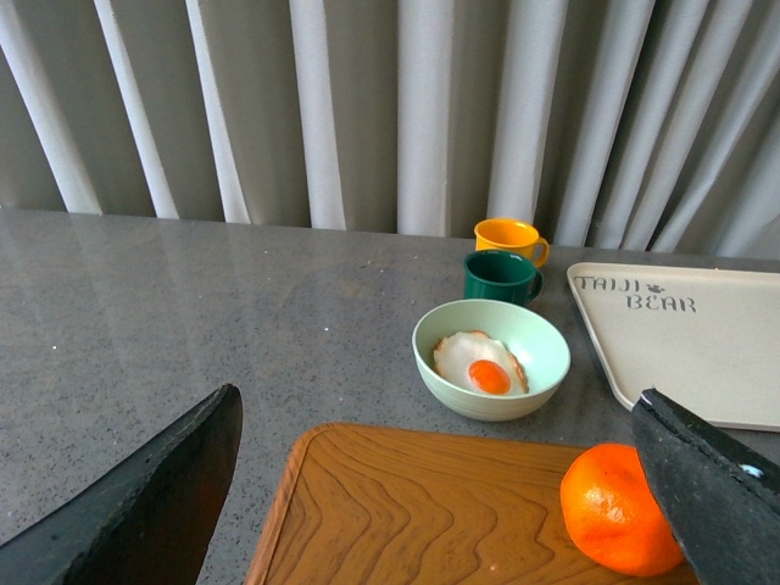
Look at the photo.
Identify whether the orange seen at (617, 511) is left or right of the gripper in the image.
right
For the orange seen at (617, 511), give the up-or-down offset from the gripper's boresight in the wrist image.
down by 16.2 cm
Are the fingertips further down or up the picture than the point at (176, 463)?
up
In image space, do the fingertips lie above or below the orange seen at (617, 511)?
above
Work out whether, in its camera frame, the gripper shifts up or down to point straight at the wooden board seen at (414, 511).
down
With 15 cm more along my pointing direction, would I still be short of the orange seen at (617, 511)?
no
